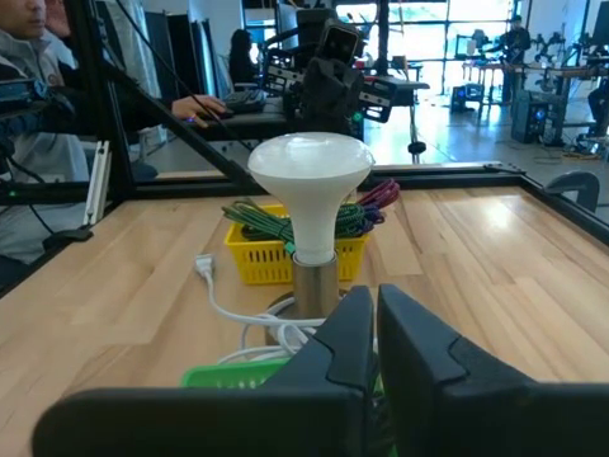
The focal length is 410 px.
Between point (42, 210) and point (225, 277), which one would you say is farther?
point (42, 210)

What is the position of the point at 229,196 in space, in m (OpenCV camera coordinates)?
(-0.136, -0.059, 0.764)

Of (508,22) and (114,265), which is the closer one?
(114,265)

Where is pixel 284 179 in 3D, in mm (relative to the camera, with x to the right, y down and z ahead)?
(-13, -32, 277)

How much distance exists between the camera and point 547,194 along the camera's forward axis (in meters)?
0.640

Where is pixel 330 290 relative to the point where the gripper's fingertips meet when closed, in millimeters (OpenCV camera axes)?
(3, 32, 236)

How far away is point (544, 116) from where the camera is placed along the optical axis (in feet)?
15.152

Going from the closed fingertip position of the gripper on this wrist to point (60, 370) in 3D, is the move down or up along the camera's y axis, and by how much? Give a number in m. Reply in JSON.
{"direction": "down", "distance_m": 0.098}

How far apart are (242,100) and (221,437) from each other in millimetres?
1342

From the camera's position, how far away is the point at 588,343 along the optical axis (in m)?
0.336

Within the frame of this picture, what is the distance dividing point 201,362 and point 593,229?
1.722 feet

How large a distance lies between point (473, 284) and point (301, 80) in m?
0.335

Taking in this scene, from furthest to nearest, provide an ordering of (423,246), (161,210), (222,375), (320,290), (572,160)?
1. (572,160)
2. (161,210)
3. (423,246)
4. (320,290)
5. (222,375)

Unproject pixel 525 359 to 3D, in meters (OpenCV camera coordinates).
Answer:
(0.183, 0.108, 0.324)

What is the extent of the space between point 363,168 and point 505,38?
4.799 meters

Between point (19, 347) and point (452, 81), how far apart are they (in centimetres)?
497.2

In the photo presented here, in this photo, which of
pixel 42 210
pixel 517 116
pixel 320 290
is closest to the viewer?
pixel 320 290

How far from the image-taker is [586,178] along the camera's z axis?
2.082ft

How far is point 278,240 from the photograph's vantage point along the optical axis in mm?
450

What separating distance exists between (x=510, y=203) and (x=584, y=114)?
16.550 feet

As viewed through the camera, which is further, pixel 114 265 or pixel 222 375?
pixel 114 265

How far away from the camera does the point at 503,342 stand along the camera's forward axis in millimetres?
346

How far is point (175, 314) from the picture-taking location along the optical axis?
0.420m

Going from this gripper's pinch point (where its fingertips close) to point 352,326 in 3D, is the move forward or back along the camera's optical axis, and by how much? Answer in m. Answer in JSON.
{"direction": "back", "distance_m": 0.030}

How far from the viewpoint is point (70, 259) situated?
55.1 cm

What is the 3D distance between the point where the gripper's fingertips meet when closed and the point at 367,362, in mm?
44

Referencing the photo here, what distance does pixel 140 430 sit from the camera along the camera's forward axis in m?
0.037
